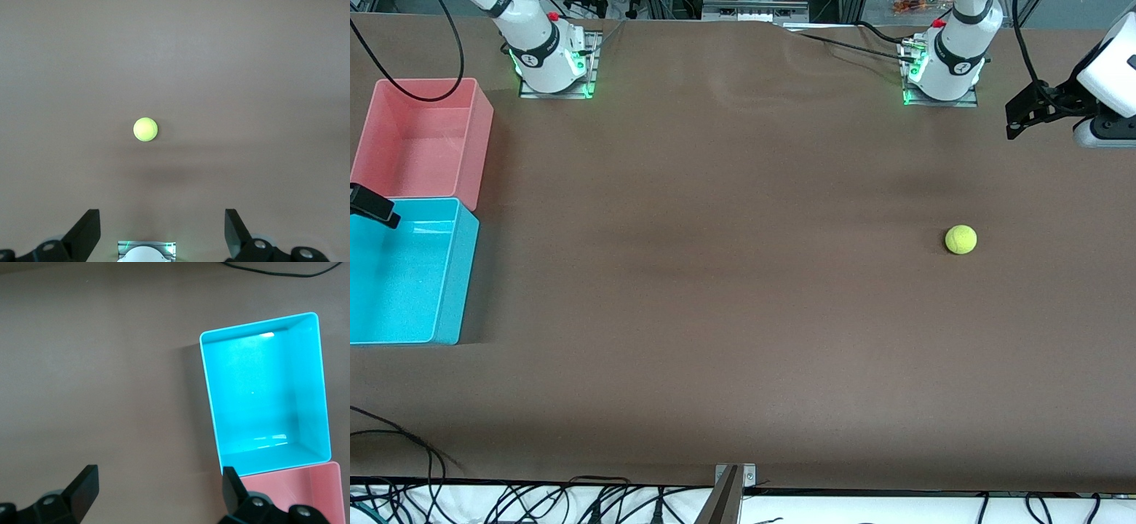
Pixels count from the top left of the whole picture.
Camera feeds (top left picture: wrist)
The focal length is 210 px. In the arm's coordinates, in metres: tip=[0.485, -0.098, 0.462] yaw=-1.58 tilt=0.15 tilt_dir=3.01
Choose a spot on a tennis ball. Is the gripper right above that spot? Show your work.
Tennis ball: at (146, 129)
Going straight down, the gripper lands at: (175, 117)
Gap right in the image ≈ -0.080 m
Gap up in the image ≈ -0.024 m
Image right, in the arm's axes = (cos(yaw), sin(yaw)) = (cos(-1.58), sin(-1.58)) = (-0.009, -1.000)
Image up, in the arm's axes = (-sin(yaw), cos(yaw)) = (1.000, -0.009)
Move = gap right * image right + gap up * image up = -0.080 * (-0.009, -1.000) + (-0.024) * (1.000, -0.009) = (-0.023, 0.080) m
Target = tip + move = (0.485, -0.098) + (-0.023, 0.080) = (0.462, -0.018) m
Distance to move = sqrt((-0.023)^2 + 0.080^2) = 0.083 m
Lined up (within 0.02 m)? 0.083 >= 0.02, so no
